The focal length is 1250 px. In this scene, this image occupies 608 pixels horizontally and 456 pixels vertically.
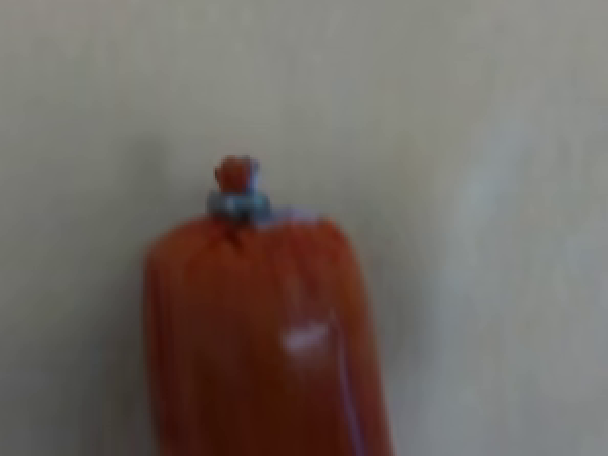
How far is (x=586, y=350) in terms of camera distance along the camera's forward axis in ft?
0.575

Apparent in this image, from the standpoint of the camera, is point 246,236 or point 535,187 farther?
point 535,187

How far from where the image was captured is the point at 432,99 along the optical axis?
172 millimetres

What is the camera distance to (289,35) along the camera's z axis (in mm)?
168

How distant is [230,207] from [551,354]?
0.171ft

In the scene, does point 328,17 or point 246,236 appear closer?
point 246,236

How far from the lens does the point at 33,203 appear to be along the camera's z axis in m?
0.161

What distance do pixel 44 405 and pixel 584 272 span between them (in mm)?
76

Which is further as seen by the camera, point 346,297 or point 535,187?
point 535,187

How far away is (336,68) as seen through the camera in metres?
0.170

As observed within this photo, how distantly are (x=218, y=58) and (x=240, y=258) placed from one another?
35 mm

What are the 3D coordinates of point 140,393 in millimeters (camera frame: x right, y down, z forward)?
(-21, 21, 163)

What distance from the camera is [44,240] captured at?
6.36 inches

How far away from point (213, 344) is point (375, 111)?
0.151ft

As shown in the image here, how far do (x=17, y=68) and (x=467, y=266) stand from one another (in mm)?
66

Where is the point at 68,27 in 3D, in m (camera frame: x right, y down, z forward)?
(-0.031, -0.026, 0.163)

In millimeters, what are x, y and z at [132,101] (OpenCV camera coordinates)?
(-23, -17, 164)

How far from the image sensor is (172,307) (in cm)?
14.5

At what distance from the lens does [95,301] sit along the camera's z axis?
0.163 meters

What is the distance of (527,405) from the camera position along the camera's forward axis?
0.173 m

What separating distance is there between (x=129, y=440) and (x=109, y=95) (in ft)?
0.147
